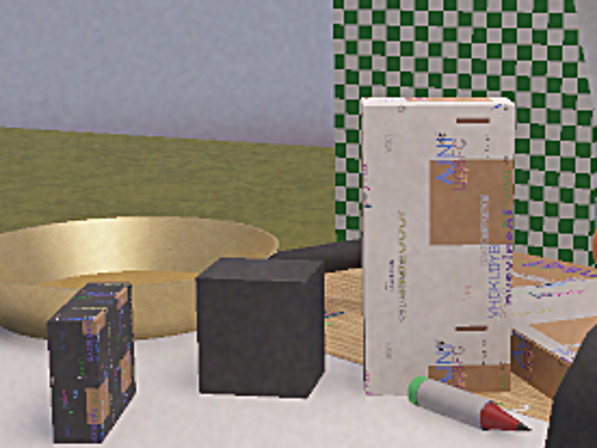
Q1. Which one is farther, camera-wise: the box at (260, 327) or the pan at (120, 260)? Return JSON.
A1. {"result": "pan"}

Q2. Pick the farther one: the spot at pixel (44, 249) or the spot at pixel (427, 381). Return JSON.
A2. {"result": "spot at pixel (44, 249)"}

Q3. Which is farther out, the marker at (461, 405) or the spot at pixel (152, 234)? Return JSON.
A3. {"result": "spot at pixel (152, 234)"}

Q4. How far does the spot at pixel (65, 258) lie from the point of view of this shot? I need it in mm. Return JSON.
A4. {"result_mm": 1055}

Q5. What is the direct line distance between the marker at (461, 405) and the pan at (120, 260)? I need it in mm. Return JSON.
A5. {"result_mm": 445}

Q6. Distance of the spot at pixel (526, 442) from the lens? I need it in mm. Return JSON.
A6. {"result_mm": 681}

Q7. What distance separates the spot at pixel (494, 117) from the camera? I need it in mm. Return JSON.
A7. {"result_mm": 723}

